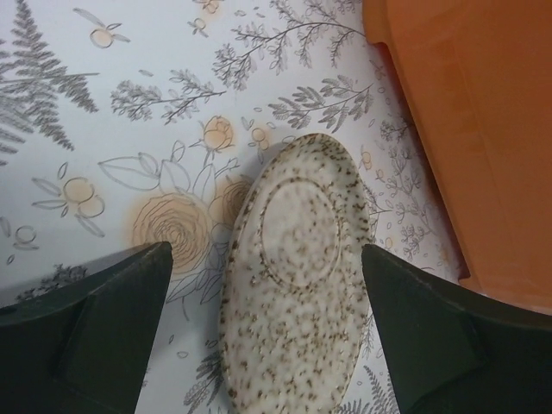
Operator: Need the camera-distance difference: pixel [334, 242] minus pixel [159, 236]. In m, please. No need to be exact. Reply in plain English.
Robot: Subtracting the depth of pixel [159, 236] from that of pixel [334, 242] gives 0.06 m.
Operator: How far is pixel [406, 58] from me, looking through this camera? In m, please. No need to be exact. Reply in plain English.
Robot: The z-distance from the camera to pixel [406, 58] is 0.25 m.
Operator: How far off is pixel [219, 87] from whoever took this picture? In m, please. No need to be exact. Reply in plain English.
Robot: The photo places pixel [219, 87] at a depth of 0.18 m.
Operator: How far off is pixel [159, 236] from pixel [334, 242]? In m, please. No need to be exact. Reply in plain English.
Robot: The distance of pixel [334, 242] from pixel [159, 236] is about 0.11 m.
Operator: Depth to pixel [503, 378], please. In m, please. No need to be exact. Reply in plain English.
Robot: The camera's distance to pixel [503, 378] comes out to 0.06 m.
